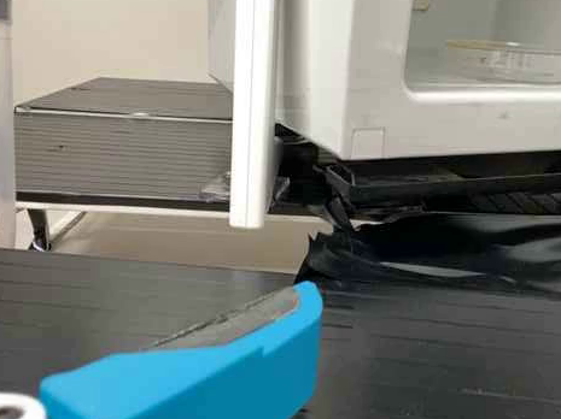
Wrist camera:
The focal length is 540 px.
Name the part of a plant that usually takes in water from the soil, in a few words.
the roots
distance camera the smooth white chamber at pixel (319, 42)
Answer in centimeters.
From where the picture was taken, the smooth white chamber at pixel (319, 42) is about 30.0 cm away.
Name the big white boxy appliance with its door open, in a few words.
a microwave oven
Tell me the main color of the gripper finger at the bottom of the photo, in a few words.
bright blue
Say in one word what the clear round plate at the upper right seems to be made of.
glass
